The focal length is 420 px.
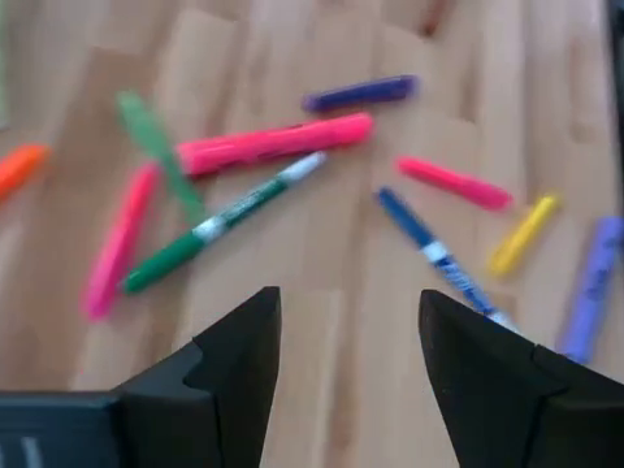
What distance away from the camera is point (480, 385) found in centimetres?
7.5

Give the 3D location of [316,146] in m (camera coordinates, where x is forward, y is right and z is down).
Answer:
(0.262, 0.003, -0.054)

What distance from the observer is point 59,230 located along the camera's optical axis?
8.71 inches

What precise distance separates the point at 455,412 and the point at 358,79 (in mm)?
258

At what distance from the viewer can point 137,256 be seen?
22.8 cm

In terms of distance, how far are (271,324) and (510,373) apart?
45 millimetres

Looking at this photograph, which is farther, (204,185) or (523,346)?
(204,185)

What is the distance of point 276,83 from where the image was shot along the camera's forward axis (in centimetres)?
27.9

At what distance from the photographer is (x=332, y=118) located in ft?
0.93

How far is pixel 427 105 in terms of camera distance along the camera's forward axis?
30.8cm

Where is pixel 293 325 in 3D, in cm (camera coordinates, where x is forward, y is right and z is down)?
(24.1, -1.1, 5.2)

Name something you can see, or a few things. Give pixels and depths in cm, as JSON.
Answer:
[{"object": "pink marker", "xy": [278, 141], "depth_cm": 25.1}, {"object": "green marker", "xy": [220, 228], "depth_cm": 23.7}, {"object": "blue marker", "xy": [434, 247], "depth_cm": 26.8}]

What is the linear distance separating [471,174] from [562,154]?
9.3 centimetres

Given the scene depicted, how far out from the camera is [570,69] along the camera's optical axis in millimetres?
361

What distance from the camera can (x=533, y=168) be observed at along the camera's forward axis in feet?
1.05

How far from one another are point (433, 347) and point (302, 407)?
0.15 m

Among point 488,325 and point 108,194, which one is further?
point 108,194
